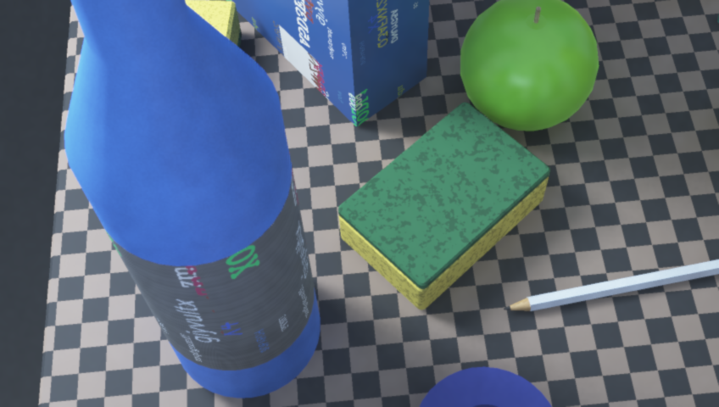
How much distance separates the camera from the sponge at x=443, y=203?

The sponge at x=443, y=203 has a depth from the camera of 0.491 m.

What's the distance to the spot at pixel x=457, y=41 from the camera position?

The z-distance from the camera to the spot at pixel x=457, y=41 is 0.585 m.

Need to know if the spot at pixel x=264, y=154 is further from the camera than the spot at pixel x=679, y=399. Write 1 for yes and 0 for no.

0

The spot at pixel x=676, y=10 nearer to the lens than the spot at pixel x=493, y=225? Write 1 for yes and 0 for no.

0

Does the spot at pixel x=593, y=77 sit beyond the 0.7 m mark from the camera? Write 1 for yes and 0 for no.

0

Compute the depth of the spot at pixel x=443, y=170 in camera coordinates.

The spot at pixel x=443, y=170 sits 0.501 m from the camera.

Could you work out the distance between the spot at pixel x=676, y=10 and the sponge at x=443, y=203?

From the spot at pixel x=676, y=10 to the sponge at x=443, y=203 it is 0.217 m.

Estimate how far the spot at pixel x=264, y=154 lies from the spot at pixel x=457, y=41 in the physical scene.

The straight-line distance between the spot at pixel x=457, y=41 and the spot at pixel x=264, y=154 is 0.288 m.

